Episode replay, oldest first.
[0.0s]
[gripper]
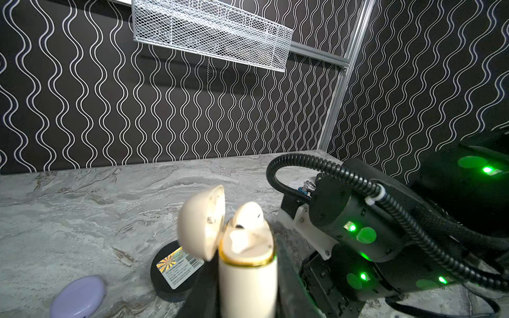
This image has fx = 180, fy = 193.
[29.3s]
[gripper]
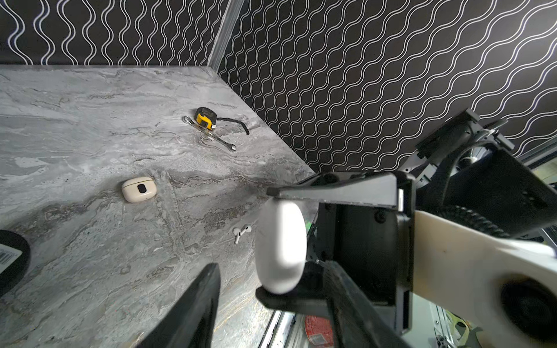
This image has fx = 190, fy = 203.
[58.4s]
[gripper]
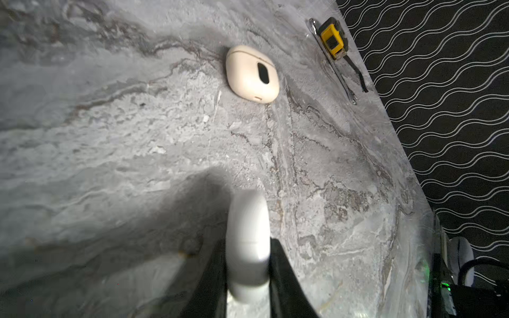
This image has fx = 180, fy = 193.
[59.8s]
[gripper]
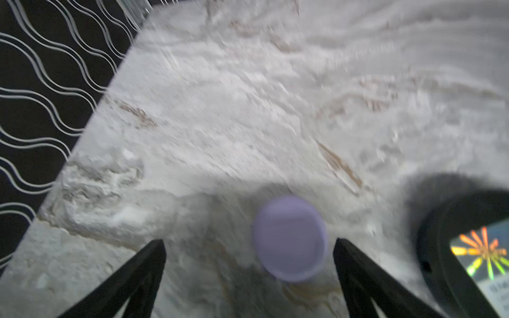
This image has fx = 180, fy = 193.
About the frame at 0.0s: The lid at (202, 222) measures 1.9 cm across.
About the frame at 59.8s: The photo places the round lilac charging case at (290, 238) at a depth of 11.9 cm.
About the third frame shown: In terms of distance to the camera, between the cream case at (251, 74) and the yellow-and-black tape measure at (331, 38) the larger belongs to the yellow-and-black tape measure.
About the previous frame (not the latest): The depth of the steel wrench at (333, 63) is 36.7 cm.
